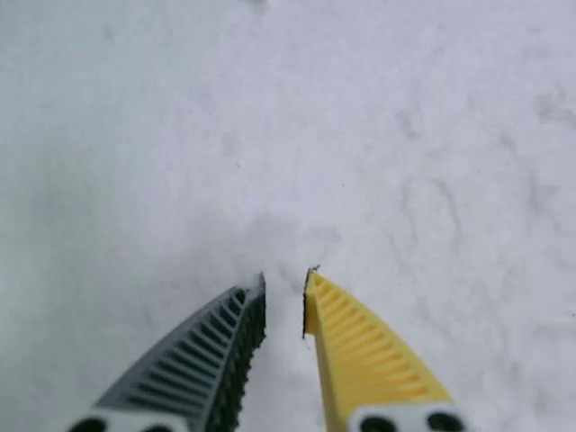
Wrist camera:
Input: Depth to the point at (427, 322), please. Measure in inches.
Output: Looks like 5.6in.
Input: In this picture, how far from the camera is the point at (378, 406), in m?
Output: The camera is 0.083m from the point at (378, 406).
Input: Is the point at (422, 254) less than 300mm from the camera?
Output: Yep.
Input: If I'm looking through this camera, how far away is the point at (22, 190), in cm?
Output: About 17.0cm from the camera.
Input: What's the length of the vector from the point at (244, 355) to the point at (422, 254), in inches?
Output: I'd say 3.0in.
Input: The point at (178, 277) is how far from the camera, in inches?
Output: About 6.1in from the camera.
